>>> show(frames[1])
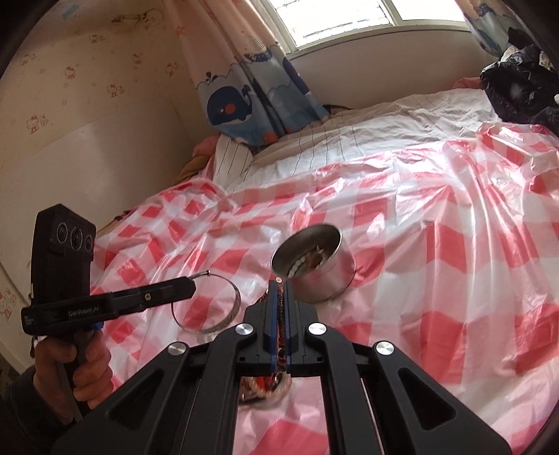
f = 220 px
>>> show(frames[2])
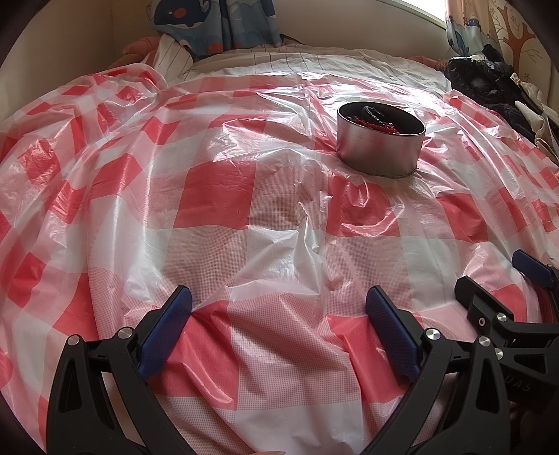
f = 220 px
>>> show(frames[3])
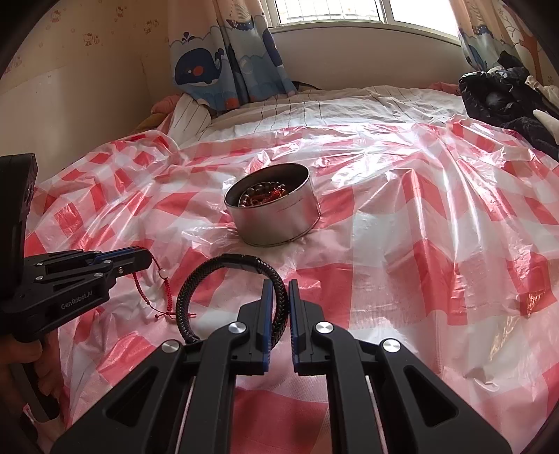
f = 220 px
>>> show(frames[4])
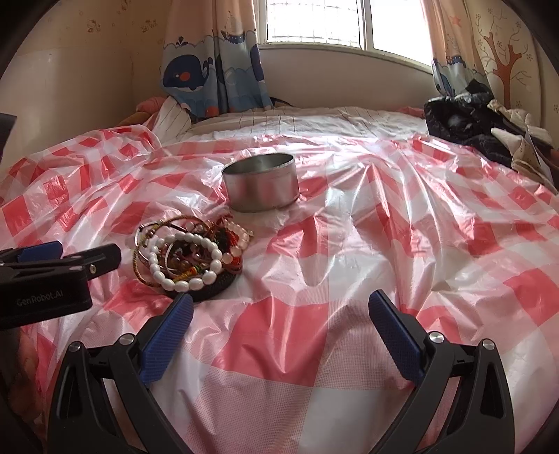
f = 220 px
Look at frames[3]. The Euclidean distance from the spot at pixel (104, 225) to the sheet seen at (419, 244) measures 43 centimeters.
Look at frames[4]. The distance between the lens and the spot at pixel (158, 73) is 85 centimeters.
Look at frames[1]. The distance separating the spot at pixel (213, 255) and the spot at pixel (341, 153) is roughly 49 centimeters.
